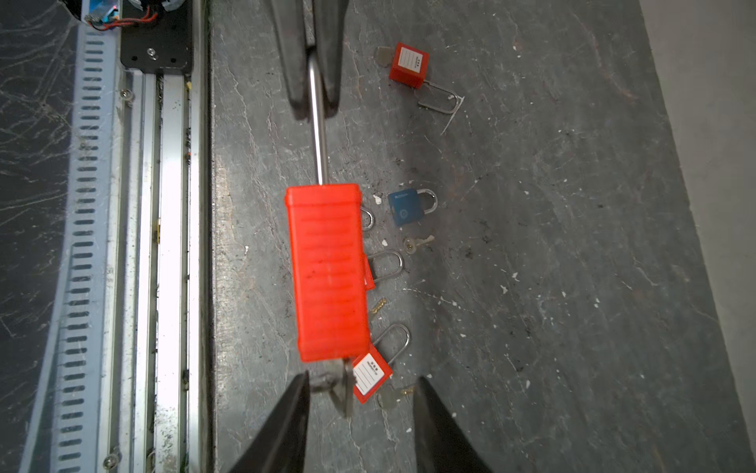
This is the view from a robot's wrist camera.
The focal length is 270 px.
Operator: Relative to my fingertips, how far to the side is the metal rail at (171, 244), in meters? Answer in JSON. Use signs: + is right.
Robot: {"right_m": -0.202}
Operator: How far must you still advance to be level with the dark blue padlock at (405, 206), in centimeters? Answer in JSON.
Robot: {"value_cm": 24.4}
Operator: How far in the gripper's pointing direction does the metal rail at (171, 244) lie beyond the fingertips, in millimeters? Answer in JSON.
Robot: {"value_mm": 195}
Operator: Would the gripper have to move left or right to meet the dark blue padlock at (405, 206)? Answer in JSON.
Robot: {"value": "right"}
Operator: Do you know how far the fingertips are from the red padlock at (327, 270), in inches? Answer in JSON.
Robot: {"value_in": 1.9}
